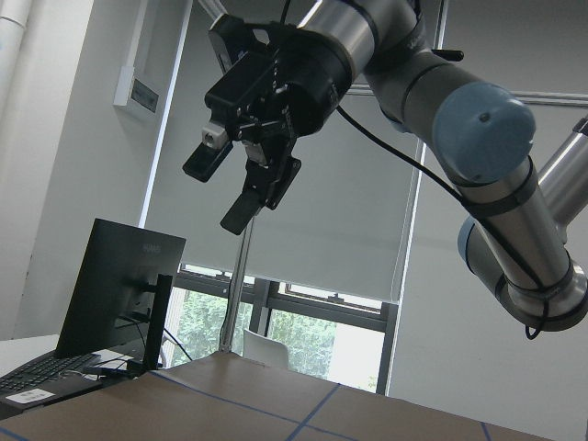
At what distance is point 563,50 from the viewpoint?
2.304 m

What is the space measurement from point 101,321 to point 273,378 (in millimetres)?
478

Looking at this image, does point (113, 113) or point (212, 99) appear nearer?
point (212, 99)

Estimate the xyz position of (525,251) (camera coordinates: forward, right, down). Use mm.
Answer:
(464, 251, 32)

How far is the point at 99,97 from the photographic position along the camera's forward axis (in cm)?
226.2

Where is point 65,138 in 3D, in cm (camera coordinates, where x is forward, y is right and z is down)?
(207.2, -111.2, -40.9)

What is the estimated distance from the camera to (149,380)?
979 mm

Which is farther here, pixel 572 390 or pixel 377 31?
pixel 572 390

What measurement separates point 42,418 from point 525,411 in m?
2.163

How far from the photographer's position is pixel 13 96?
6.874 feet

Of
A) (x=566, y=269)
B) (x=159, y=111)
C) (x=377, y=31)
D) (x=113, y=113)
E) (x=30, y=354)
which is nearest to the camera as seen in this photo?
(x=377, y=31)

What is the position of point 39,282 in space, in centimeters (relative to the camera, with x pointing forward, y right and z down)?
(204.0, -121.8, 28.9)

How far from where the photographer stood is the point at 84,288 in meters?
0.941

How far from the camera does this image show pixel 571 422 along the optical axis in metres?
2.038

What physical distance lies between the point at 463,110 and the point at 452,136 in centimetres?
2.3

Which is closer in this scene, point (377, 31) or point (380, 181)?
point (377, 31)

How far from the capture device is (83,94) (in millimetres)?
2146

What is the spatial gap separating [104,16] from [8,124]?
731mm

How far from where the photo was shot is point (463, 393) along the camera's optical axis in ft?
7.091

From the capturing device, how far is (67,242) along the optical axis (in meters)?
2.170

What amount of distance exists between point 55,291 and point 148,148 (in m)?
1.048

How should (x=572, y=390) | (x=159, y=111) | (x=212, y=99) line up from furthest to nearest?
(x=159, y=111) → (x=572, y=390) → (x=212, y=99)

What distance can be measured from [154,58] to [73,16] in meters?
0.605
